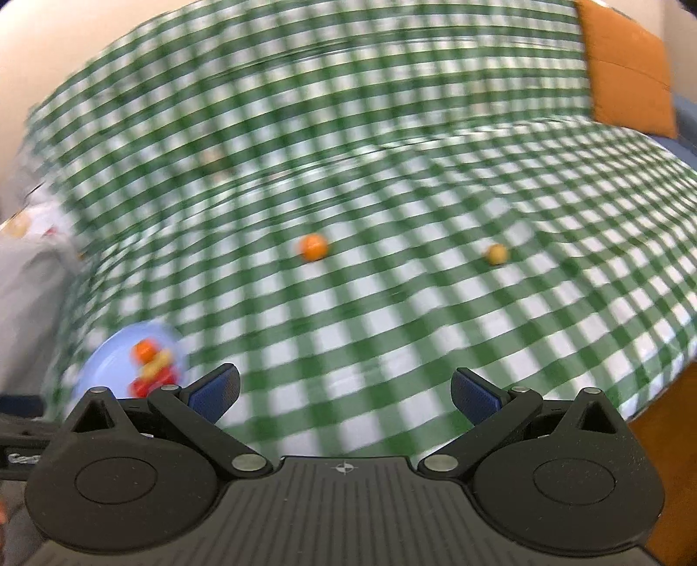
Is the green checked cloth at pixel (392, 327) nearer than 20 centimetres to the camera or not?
No.
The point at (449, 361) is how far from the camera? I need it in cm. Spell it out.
Thirty-one centimetres.
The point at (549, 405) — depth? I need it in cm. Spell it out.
Eight centimetres.
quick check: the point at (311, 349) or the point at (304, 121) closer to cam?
The point at (311, 349).
